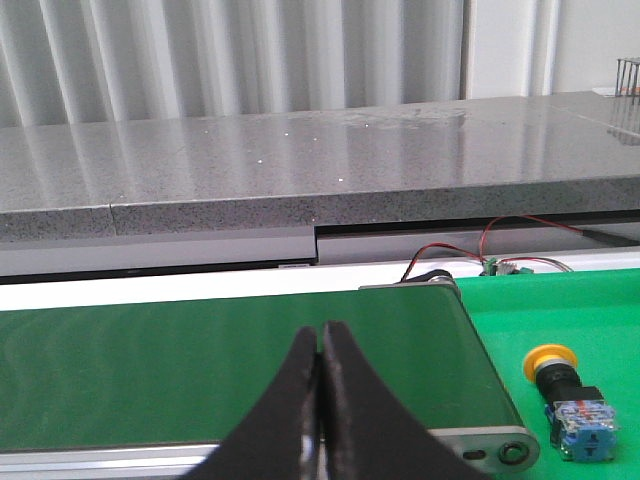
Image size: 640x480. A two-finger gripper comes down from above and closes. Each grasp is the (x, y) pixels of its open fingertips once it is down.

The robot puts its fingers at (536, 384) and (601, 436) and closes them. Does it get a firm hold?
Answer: No

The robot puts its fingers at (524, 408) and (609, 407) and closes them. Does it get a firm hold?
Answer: Yes

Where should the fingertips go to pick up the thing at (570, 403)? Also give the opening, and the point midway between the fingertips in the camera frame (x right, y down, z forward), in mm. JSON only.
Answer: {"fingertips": [[513, 392], [604, 393]], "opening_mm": 62, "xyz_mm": [174, 118, 358]}

